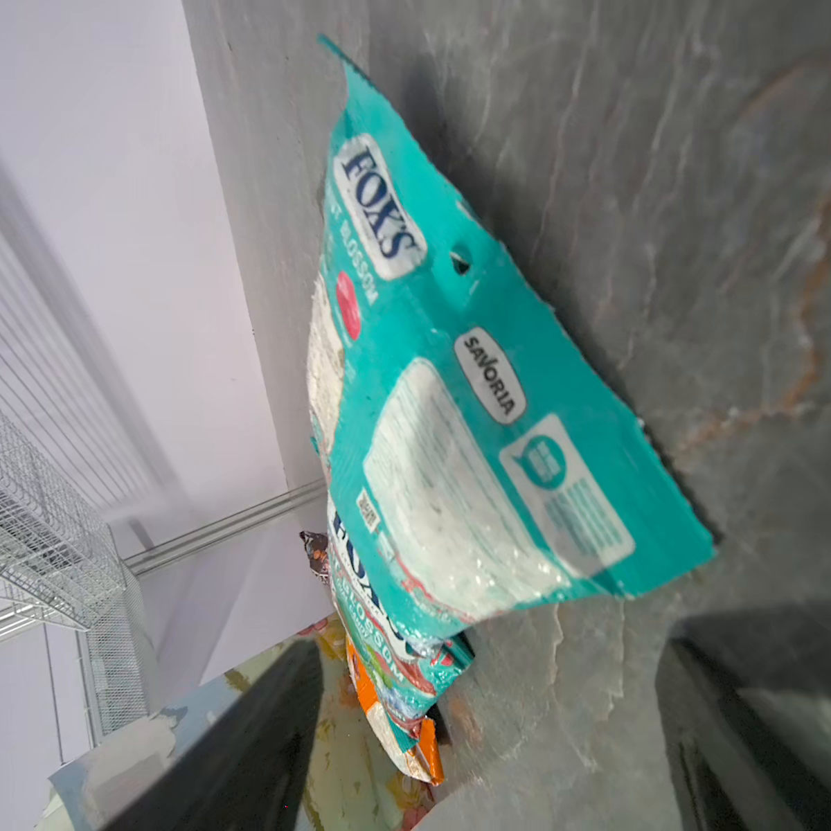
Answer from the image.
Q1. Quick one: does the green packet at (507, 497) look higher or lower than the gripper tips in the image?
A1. In the image, the green packet at (507, 497) appears higher than the gripper tips.

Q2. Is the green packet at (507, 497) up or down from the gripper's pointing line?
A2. Move the gripper up.

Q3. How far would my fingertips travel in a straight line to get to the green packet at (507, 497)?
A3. Around 3.3 cm to the green packet at (507, 497).

